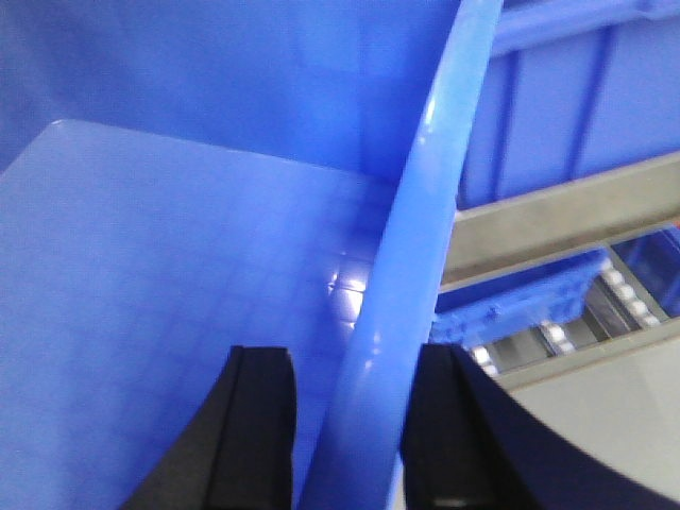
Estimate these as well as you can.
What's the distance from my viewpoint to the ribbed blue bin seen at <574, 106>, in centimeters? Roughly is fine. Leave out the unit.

38

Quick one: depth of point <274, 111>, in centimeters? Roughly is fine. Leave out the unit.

34

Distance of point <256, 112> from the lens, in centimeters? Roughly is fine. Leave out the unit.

34

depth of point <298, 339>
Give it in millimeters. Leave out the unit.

295

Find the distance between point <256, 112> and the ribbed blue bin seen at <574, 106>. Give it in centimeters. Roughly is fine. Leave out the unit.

23

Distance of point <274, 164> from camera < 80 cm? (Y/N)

Y

